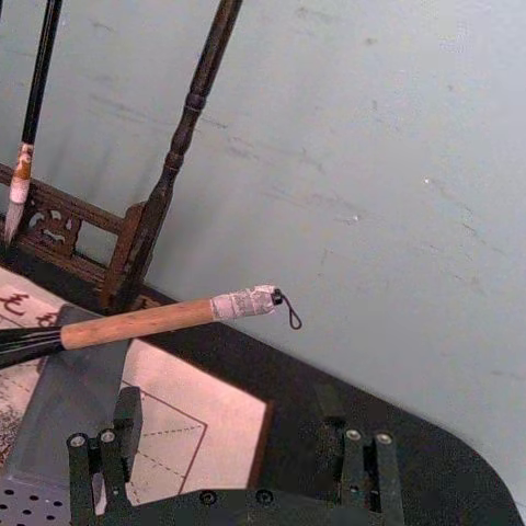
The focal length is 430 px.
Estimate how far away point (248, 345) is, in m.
0.429
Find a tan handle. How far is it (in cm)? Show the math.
Position in the image: (250, 301)
Opposite edges: (62, 337), (272, 298)
Span in the image = √((272 - 62)² + (337 - 298)²) = 214 px
Actual span ≈ 11.1 cm
Distance from the camera = focal length · actual span / span in the image = 430 · 11.1 / 214 = 22.3 cm
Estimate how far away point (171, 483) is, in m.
0.266
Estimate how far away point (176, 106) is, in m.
0.392
